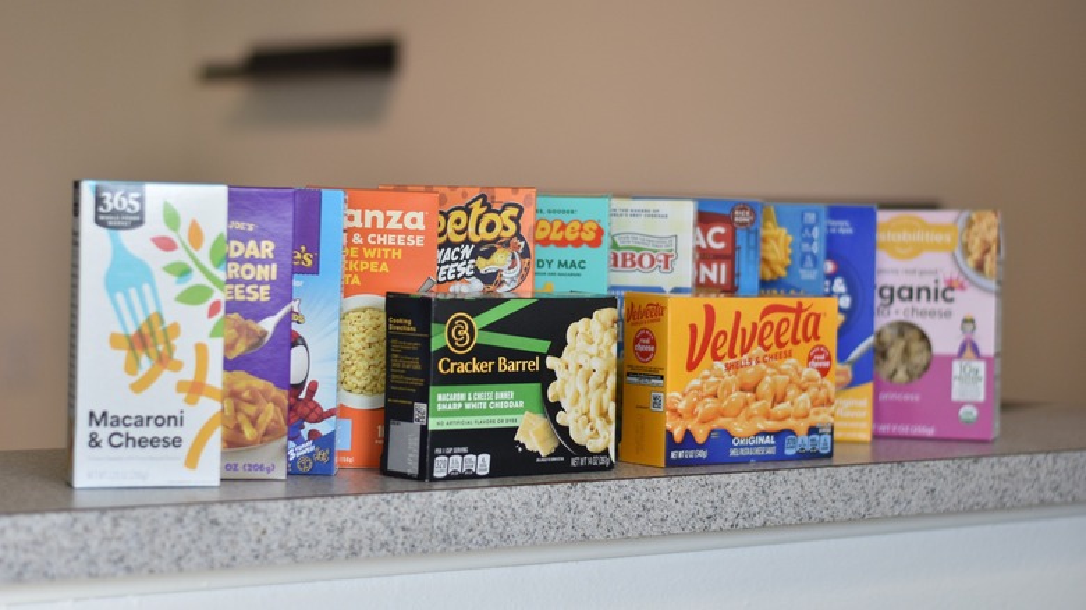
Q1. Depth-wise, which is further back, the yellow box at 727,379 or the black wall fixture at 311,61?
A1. The black wall fixture.

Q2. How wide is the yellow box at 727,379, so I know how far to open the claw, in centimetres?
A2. Approximately 13.6cm.

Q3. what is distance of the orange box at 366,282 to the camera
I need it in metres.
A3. Approximately 1.183m.

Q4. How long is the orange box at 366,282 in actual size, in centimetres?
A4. Approximately 17.4cm.

